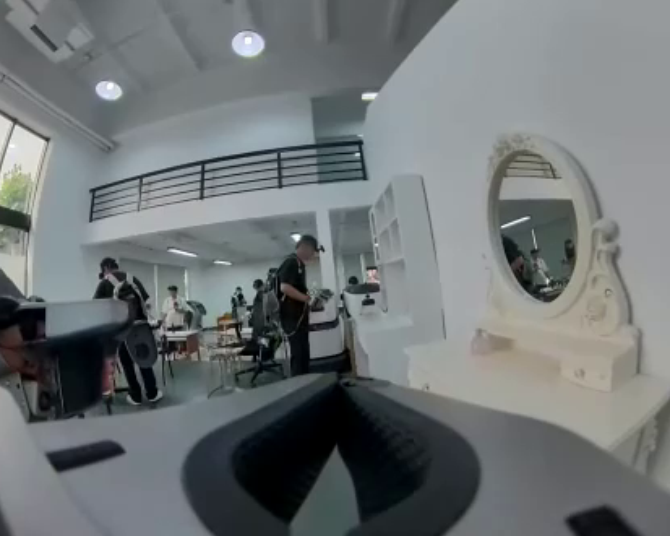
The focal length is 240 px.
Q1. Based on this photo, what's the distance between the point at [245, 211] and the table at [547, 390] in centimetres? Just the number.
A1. 416

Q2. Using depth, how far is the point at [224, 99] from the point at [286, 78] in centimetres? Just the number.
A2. 128

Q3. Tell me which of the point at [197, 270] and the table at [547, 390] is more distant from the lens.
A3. point at [197, 270]

